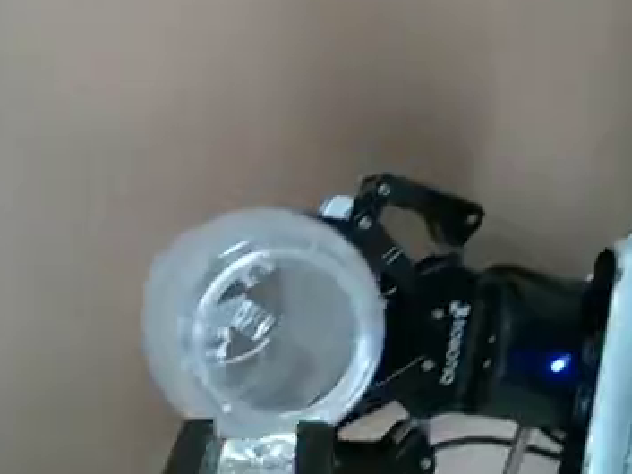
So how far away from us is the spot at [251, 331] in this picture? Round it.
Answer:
approx. 21 centimetres
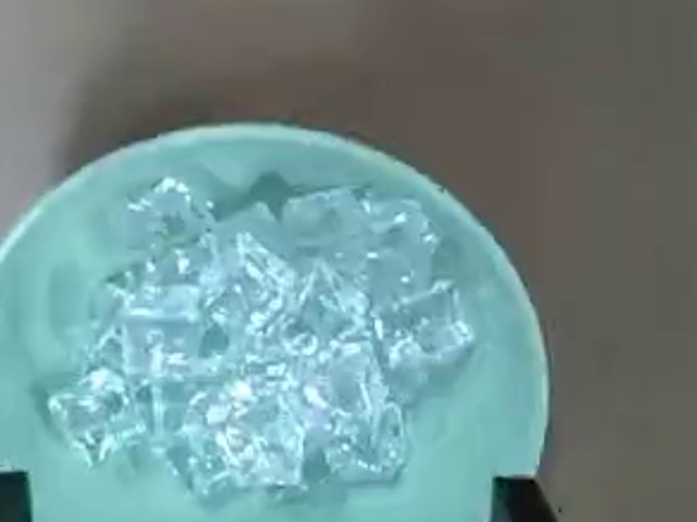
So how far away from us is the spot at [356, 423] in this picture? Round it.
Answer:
approx. 25 centimetres
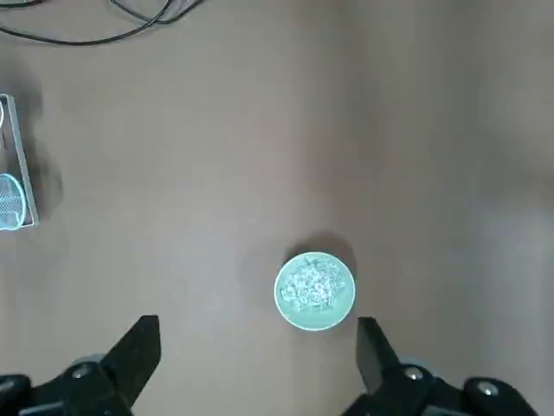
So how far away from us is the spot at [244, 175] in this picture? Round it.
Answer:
approx. 60 centimetres
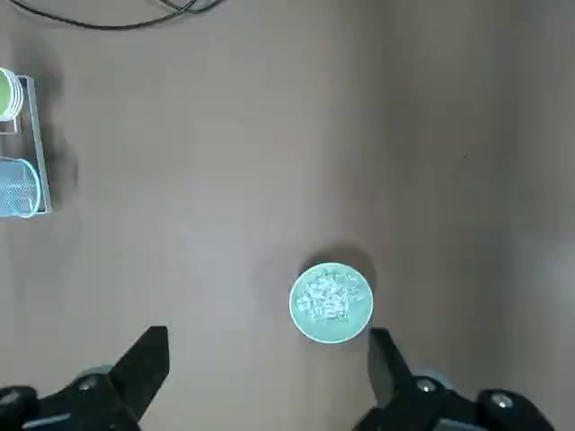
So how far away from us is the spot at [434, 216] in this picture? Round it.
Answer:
approx. 59 centimetres
